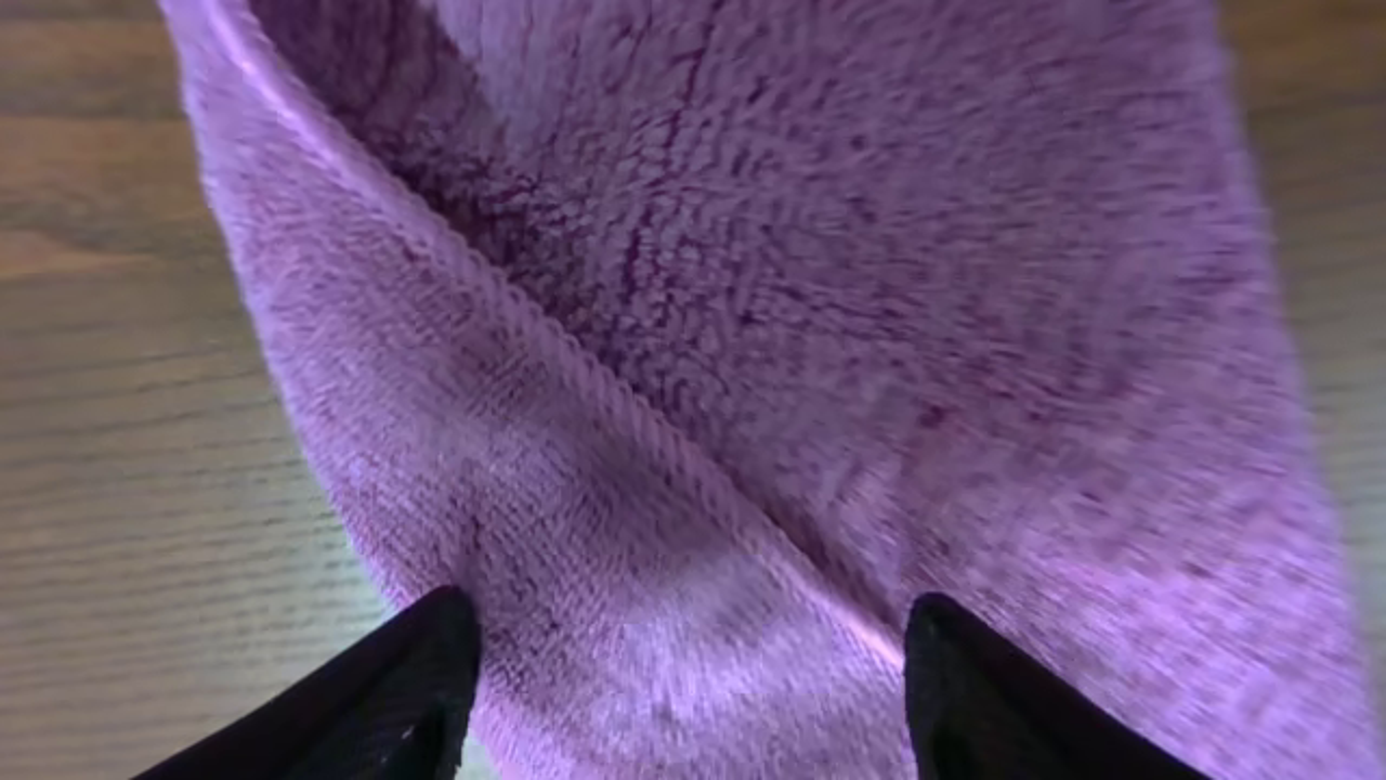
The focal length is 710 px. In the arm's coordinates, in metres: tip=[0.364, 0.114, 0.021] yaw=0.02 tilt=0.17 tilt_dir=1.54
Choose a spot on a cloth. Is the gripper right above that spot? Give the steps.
Cloth: pixel (824, 282)
Going straight down, the gripper lands at: (685, 557)
Gap right in the image ≈ 0.022 m
Gap up in the image ≈ 0.046 m
Image right, in the arm's axes = (cos(yaw), sin(yaw)) = (cos(0.02), sin(0.02)) = (1.000, 0.020)
Image up, in the arm's axes = (-sin(yaw), cos(yaw)) = (-0.020, 1.000)
Move = gap right × image right + gap up × image up = 0.022 × (1.000, 0.020) + 0.046 × (-0.020, 1.000) = (0.021, 0.046) m
Target = tip + move = (0.364, 0.114) + (0.021, 0.046) = (0.385, 0.160) m
Length of the move = √(0.021² + 0.046²) = 0.051 m
Lined up (within 0.02 m)? 0.051 ≥ 0.02, so no
